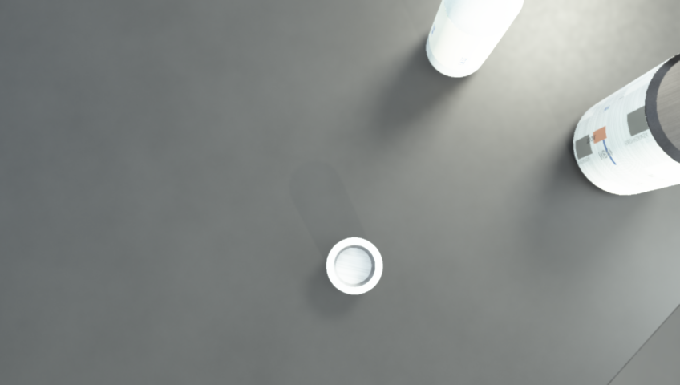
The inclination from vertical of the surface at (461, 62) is 0°.
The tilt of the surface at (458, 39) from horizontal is 90°.
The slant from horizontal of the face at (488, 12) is 68°.
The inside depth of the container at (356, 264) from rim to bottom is 1 inch.
